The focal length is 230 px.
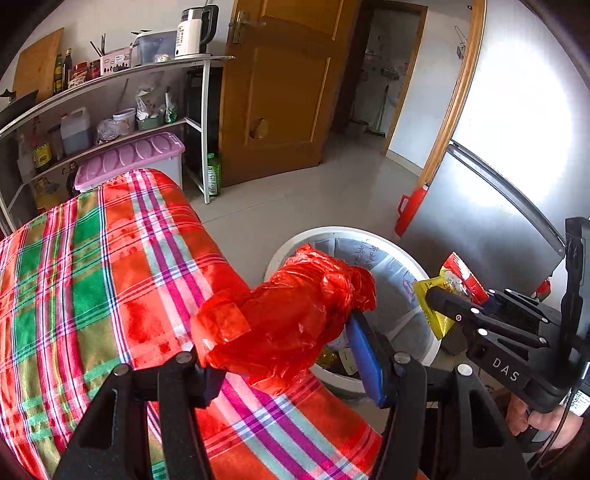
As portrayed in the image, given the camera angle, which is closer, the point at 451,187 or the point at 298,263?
the point at 298,263

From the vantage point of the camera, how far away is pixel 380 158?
2096mm

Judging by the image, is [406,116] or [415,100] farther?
[406,116]

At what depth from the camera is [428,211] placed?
590 millimetres

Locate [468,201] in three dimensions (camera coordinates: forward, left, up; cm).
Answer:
(46.9, -48.3, 14.3)

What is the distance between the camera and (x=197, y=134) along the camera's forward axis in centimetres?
91.2

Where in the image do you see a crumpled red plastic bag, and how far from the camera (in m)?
(284,317), 0.083 m

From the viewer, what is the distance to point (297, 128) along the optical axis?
122.9cm

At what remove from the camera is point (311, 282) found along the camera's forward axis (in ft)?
0.329

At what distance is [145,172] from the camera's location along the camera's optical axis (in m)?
0.288

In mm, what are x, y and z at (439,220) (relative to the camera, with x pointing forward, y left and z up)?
(568, -442, 99)

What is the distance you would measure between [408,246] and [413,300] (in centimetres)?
44.9

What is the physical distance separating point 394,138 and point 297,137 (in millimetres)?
1387

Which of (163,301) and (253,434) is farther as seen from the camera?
(163,301)

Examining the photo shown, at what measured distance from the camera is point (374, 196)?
4.758 feet

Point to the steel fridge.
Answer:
[490, 206]

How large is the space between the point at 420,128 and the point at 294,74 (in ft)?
5.074

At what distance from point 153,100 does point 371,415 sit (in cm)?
151.2

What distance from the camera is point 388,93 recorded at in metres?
2.622
